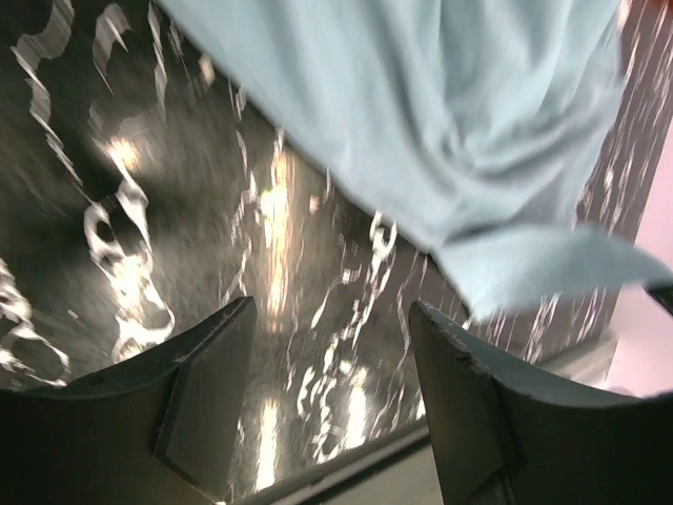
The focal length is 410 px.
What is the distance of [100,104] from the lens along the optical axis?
163 millimetres

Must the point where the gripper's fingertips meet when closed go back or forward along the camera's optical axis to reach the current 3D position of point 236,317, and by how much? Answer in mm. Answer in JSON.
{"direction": "back", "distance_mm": 27}

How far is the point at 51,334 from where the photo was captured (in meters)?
0.17

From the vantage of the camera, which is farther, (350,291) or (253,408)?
(350,291)

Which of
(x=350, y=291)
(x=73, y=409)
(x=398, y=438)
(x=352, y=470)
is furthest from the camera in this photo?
(x=398, y=438)

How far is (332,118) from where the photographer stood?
23.2 centimetres

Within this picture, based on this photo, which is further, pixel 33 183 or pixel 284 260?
pixel 284 260

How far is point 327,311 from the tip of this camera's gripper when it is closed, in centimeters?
12.3

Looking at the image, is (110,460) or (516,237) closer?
(110,460)

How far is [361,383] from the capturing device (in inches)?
12.32

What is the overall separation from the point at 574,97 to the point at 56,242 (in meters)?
0.44

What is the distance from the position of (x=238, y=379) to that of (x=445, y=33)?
249mm

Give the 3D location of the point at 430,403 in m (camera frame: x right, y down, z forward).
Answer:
(0.028, 0.044, 0.122)

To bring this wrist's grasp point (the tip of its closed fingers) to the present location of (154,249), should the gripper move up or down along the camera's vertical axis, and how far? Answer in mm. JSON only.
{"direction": "up", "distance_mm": 22}

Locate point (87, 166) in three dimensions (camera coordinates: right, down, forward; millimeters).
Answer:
(-102, -37, 166)

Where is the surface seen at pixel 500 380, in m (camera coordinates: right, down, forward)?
(0.030, 0.023, 0.077)

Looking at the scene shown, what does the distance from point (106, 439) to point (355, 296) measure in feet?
0.76

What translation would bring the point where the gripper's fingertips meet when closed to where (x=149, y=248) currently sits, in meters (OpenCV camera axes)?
(-0.086, -0.023, 0.041)

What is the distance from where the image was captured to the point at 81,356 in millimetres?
184

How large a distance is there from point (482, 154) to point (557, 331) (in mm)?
348

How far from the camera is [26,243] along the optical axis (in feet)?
0.53

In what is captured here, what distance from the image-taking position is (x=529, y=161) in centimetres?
36.1

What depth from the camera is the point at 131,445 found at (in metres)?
0.06

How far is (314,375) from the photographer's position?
280mm

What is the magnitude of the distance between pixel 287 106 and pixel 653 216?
693 millimetres

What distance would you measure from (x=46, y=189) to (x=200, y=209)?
62 millimetres

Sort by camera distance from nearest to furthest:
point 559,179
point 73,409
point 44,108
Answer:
1. point 73,409
2. point 44,108
3. point 559,179
